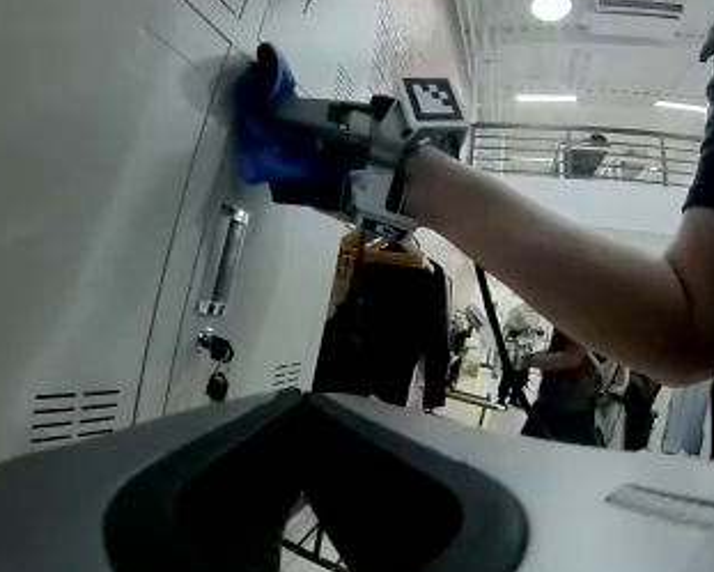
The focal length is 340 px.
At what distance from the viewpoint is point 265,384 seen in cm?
42.6

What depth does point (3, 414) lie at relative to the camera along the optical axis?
147 mm

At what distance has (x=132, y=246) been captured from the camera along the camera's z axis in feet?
0.716

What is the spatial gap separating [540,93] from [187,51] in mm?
6045

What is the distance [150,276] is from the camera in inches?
9.40

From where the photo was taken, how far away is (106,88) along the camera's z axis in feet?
0.551

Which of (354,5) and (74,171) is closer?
(74,171)

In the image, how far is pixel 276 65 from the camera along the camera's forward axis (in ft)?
0.906

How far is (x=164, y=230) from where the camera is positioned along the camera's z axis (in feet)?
0.794

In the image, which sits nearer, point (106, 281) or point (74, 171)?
point (74, 171)

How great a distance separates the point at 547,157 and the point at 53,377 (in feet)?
19.049

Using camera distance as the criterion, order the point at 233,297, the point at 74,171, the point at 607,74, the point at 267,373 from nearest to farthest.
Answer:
the point at 74,171 < the point at 233,297 < the point at 267,373 < the point at 607,74

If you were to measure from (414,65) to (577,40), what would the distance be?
11.322 ft

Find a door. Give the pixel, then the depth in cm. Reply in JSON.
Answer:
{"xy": [3, 198], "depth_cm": 12.9}

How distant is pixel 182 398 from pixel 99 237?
0.173 metres

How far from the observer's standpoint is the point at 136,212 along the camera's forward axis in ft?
0.707

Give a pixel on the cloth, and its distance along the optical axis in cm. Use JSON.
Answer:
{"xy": [267, 116], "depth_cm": 29.5}

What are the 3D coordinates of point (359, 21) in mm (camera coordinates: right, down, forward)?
(18, -453, 497)

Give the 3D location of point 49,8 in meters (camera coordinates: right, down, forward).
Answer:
(-0.179, -0.161, 0.114)
